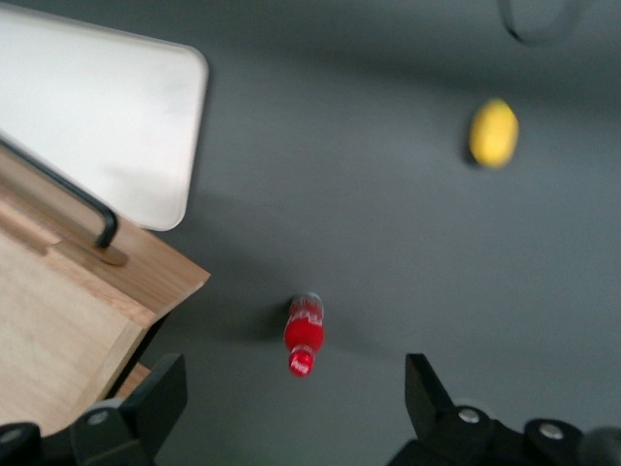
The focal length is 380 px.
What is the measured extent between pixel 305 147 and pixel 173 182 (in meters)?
0.207

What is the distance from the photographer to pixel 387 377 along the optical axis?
61.2 cm

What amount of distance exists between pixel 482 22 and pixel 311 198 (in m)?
0.343

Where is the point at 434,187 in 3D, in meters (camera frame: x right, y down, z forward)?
(0.178, -0.068, 0.556)

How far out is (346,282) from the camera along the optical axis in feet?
1.923

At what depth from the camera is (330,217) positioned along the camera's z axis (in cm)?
57.1

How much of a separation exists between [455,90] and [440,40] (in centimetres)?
7.3

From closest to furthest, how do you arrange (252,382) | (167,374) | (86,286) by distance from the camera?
(167,374) < (86,286) < (252,382)

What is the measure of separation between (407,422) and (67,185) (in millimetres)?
605

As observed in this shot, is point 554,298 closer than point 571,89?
No

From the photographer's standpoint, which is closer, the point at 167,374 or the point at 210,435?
the point at 167,374

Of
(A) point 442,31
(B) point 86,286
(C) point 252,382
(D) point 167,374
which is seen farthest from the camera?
(C) point 252,382

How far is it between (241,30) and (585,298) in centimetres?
66.2

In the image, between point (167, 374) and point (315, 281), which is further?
point (315, 281)

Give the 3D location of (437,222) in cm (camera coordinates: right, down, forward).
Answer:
(18.5, -1.6, 56.5)

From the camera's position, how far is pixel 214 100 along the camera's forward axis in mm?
548

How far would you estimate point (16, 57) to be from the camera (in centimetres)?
53.3

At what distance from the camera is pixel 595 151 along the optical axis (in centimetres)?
54.1

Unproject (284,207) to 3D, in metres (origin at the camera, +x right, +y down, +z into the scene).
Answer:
(-0.046, -0.040, 0.571)

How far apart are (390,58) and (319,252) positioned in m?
0.302

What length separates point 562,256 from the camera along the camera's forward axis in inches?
22.35

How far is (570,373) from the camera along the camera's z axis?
1.978 feet

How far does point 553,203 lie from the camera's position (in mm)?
554
